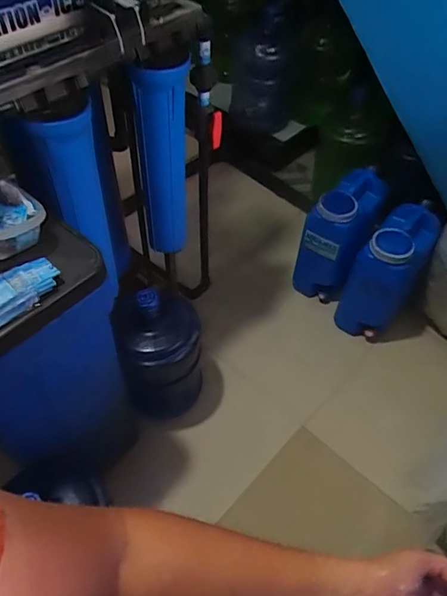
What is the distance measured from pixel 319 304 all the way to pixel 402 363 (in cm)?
36.1

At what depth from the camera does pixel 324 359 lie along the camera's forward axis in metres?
1.743

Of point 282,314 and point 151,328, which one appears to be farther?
point 282,314

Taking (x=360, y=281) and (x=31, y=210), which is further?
(x=360, y=281)

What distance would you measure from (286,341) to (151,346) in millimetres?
722

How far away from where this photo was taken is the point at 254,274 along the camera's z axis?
1922 millimetres

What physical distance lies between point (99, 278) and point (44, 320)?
0.428 feet

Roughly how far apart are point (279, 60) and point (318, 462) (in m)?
1.669

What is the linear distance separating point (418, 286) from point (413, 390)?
36.6 centimetres

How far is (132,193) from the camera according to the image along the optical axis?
2.048 meters

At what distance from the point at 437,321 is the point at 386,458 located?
1.731 ft

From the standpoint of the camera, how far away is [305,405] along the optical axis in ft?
5.728

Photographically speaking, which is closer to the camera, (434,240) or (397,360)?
(434,240)

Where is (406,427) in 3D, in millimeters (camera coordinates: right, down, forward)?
(654, 464, 1696)

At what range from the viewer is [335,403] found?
1.732 metres

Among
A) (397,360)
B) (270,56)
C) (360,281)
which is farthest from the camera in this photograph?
(270,56)

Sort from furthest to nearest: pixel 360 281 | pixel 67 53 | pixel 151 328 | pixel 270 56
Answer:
pixel 270 56 > pixel 360 281 > pixel 151 328 > pixel 67 53

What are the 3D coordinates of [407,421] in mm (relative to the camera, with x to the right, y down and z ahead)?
(658, 441, 1691)

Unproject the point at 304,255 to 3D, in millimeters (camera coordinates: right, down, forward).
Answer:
(287, -148, 1672)

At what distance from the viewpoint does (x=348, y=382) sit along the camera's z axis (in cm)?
171.6

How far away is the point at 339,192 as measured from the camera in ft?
4.635

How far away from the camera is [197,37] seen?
3.110 ft

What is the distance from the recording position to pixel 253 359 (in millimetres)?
1818
